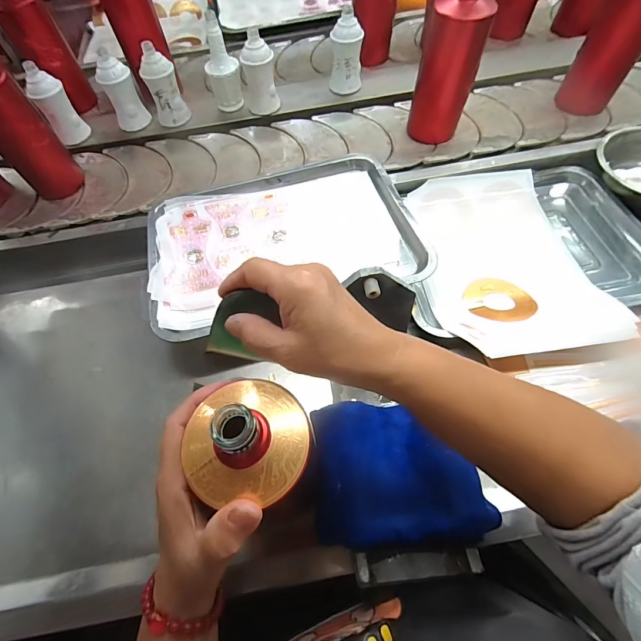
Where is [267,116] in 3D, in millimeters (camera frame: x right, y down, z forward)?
(-100, -379, 659)

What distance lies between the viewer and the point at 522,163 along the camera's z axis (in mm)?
584

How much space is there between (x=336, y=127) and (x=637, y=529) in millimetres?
658

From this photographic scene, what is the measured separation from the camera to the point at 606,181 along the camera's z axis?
1.822ft

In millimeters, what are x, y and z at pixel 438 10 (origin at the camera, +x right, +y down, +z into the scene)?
(158, -421, 493)

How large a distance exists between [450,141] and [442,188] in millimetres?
124

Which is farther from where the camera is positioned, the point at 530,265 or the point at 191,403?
the point at 530,265

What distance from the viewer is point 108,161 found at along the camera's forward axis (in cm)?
61.2

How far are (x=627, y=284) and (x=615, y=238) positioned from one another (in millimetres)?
77

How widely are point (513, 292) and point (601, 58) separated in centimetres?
45.0

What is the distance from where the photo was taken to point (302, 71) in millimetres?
759

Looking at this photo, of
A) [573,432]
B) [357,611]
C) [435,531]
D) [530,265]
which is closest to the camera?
[573,432]

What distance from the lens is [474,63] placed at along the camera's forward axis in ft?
1.728

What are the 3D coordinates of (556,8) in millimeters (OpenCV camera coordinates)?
(525, -700, 827)

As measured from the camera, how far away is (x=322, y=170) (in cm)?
55.0

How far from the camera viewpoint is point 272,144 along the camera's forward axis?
2.072 feet

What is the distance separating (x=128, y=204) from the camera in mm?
567

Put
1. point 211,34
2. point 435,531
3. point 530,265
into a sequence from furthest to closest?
point 211,34, point 530,265, point 435,531

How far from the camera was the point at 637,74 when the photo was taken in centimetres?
71.0

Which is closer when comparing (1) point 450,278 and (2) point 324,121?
(1) point 450,278

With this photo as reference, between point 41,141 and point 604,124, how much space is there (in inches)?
35.80

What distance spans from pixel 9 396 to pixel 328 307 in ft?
1.792
